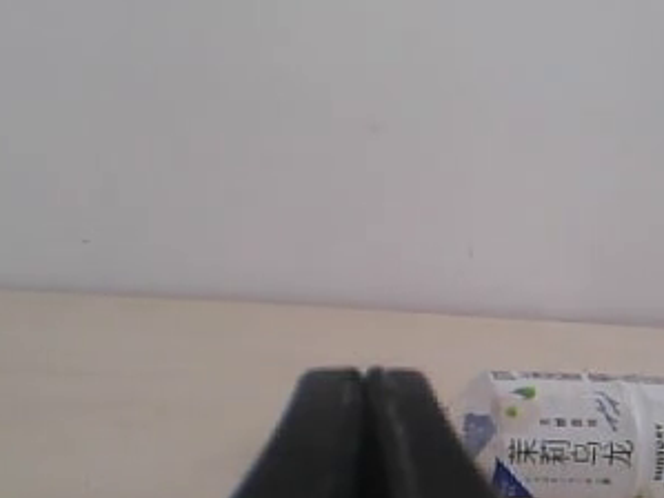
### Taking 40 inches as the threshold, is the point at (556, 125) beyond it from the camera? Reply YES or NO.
NO

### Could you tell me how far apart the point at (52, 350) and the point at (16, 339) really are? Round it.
1 inch

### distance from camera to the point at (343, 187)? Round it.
Maybe 28 inches.

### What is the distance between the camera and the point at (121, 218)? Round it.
I'd say 28 inches.

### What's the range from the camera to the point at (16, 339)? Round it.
It's about 25 inches away.

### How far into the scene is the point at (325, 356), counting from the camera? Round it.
Roughly 26 inches from the viewpoint.

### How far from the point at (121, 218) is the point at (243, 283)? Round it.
Looks like 4 inches.

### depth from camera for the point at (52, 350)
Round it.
25 inches, roughly.

